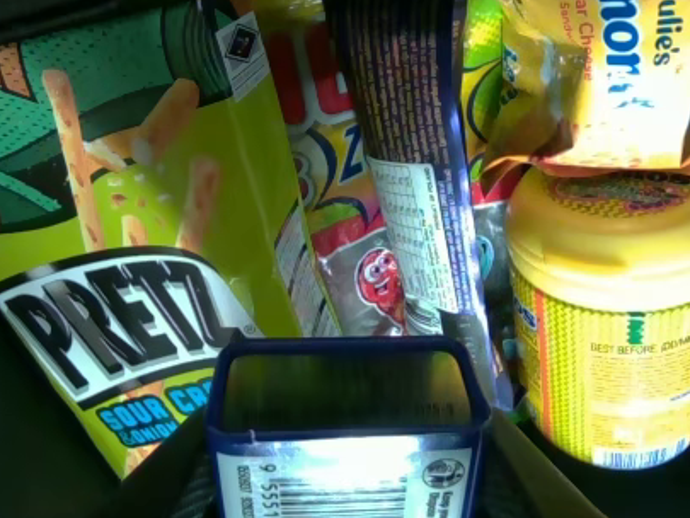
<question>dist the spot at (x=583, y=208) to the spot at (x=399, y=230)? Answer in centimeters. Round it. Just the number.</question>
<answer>4</answer>
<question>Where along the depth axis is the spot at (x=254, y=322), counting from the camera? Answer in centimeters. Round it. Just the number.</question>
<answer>12</answer>
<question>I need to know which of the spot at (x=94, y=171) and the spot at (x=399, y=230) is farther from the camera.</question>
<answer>spot at (x=399, y=230)</answer>
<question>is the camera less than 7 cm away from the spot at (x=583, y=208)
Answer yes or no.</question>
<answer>No.</answer>
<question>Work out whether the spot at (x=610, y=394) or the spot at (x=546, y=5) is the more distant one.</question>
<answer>spot at (x=610, y=394)</answer>
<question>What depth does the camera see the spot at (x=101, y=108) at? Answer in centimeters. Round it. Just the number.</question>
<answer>10</answer>
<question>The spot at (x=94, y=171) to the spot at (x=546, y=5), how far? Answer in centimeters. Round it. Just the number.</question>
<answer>9</answer>
